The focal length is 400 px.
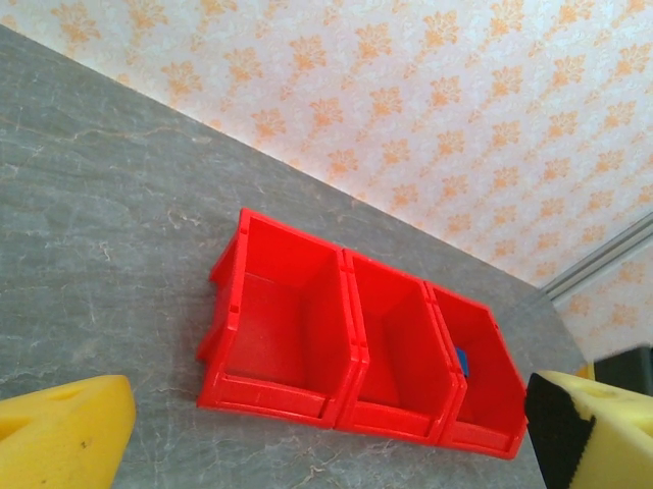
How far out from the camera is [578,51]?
0.599m

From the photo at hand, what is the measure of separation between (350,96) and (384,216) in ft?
0.725

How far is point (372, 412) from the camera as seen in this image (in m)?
0.359

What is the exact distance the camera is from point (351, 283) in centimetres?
40.9

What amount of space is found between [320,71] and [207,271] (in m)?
0.355

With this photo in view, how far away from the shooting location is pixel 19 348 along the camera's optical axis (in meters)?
0.282

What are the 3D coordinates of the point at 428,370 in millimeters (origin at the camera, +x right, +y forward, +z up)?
(113, 425, -133)

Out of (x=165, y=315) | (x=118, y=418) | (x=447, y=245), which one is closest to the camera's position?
(x=118, y=418)

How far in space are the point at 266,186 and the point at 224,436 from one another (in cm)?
36.0

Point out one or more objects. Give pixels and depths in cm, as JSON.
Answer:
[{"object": "tray", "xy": [277, 391], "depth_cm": 31.9}]

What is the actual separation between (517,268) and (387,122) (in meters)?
0.503

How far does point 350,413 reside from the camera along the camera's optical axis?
34.7cm

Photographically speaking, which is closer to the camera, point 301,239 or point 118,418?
point 118,418

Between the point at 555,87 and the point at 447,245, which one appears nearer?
the point at 555,87

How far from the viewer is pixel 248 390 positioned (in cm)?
30.9

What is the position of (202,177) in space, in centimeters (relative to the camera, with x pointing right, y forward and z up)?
(-15.4, 51.9, 8.8)

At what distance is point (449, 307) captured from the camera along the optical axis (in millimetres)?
514

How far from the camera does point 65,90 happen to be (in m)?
0.487
